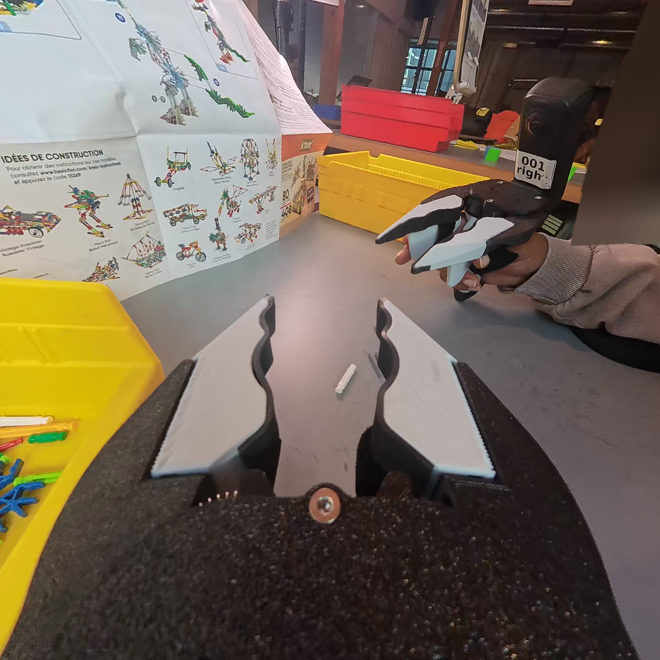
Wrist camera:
Given 0.3 meters, is the orange box seen at (298, 185) nearer the camera than that? Answer: no
Which is at less depth: the yellow bin seen at (71, 357) or the red bin seen at (396, 118)? Answer: the yellow bin
Which of these is closer to the viewer: the small white rod seen at (345, 378) or pixel (268, 598)? Answer: pixel (268, 598)
